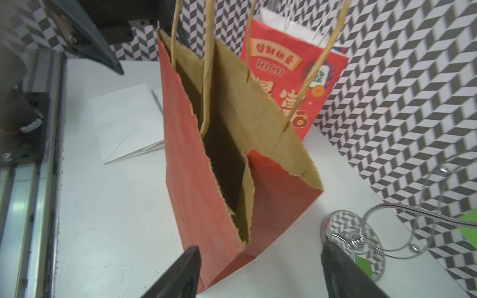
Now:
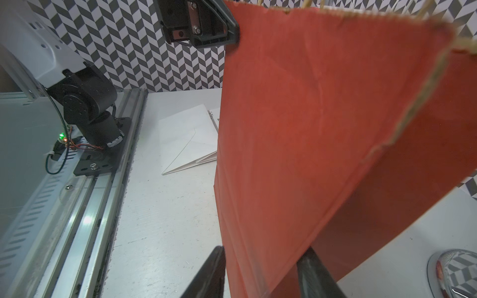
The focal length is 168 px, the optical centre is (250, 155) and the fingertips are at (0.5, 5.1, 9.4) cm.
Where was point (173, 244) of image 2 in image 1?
[126, 229]
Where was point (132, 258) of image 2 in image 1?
[83, 248]
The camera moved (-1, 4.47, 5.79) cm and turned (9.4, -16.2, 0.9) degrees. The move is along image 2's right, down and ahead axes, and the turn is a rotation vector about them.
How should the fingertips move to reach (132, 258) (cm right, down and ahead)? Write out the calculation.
Match in image 1: (83, 248)
Lens distortion: small
Without the rotation = (83, 248) rotated by (-9.4, 16.2, -0.9) degrees = (149, 265)
Shift in x = 149 - 132 = 17 px
Pixels from centre = 149 - 250 = -101 px
Depth = (focal length * move right - pixels from centre * move ahead) / shift = (168 * (-1) - (-101) * 5.79) / 17 = (-168 - (-584.79)) / 17 = 416.79 / 17 = 24.5 cm
Right of the camera ≈ -17.4 cm
Down from the camera ≈ 14.2 cm
From the fingertips = (right, down, depth) - fingertips = (-17.4, 14.2, 24.5) - (0.5, 5.1, 9.4) = (-17.9, 9.1, 15.1) cm
Between the fingers? no
